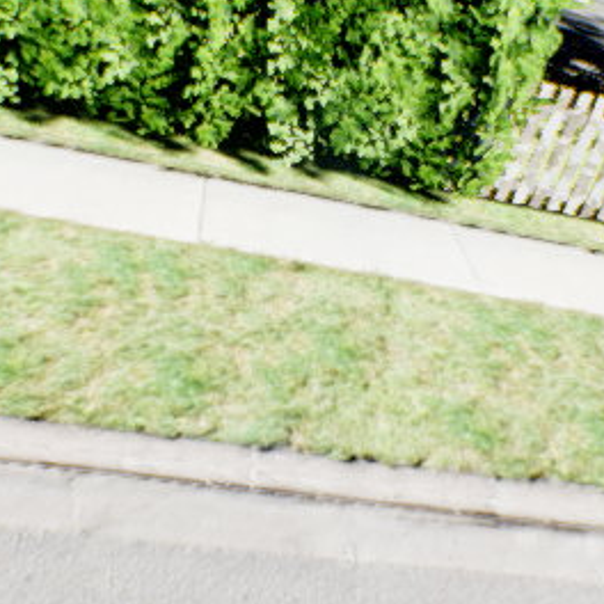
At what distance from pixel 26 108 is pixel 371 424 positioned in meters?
4.58

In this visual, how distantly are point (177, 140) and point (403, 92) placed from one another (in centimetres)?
217

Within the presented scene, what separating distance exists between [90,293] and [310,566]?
212 centimetres

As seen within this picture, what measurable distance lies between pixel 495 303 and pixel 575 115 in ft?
8.40

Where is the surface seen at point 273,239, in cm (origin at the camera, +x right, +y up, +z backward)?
(-22, 49, -561)

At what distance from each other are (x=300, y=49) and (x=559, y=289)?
2.98 m

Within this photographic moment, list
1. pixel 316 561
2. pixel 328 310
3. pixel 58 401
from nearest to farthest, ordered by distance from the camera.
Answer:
pixel 316 561, pixel 58 401, pixel 328 310

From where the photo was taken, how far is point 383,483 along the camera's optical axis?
150 inches

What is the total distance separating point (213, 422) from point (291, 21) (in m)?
3.72

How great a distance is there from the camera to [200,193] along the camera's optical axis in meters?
5.93

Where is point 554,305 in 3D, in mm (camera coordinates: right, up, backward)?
(2023, -16, -5864)

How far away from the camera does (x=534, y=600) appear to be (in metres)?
3.59

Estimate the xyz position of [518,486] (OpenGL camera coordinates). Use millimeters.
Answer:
(1181, -997, -4037)

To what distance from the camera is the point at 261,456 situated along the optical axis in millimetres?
3745

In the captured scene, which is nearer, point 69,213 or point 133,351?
point 133,351

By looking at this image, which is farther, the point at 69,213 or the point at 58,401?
the point at 69,213

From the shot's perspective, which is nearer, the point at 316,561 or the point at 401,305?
the point at 316,561

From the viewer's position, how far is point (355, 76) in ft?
20.6

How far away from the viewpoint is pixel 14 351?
3.92m

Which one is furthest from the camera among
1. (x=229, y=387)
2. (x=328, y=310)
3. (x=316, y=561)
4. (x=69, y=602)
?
(x=328, y=310)

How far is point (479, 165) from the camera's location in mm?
6747

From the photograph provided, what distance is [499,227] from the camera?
22.4 feet

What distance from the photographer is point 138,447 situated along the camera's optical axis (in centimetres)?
359
